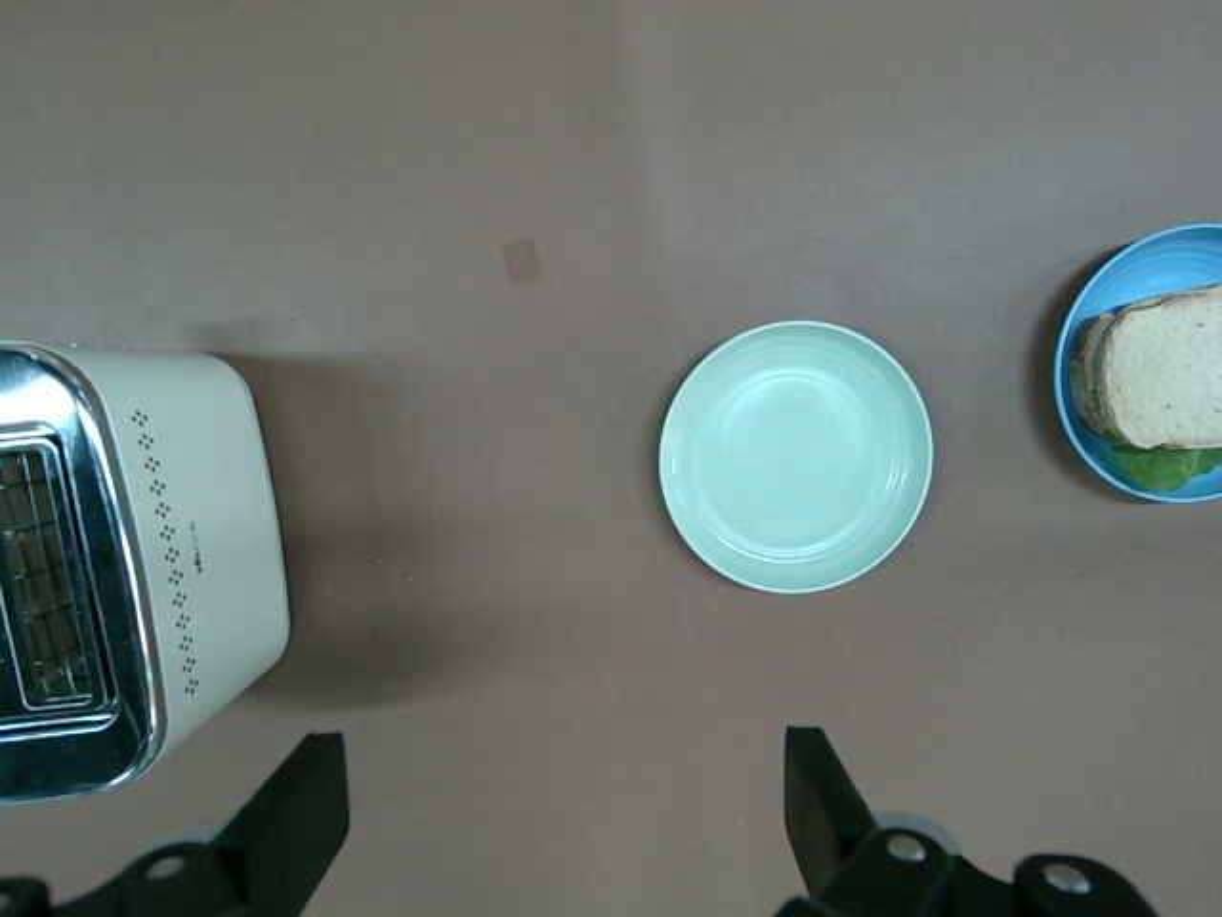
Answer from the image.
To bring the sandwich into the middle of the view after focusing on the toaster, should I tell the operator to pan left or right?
Right

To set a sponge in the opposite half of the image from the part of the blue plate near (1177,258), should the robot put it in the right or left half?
Left

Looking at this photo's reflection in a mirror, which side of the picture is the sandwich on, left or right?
Left

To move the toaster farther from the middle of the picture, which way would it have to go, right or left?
Left

